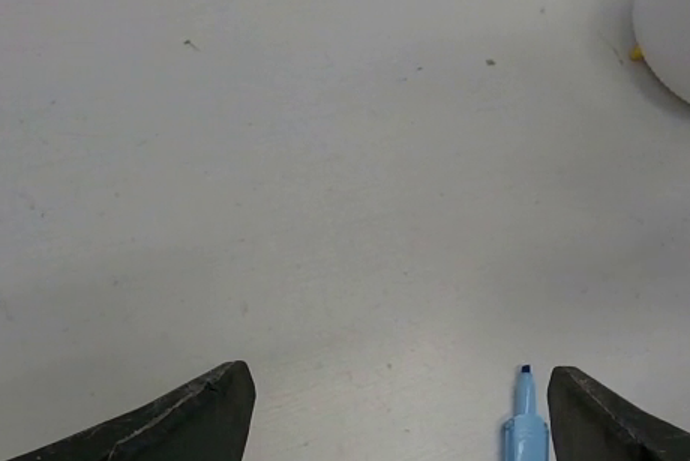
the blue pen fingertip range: 21.0cm
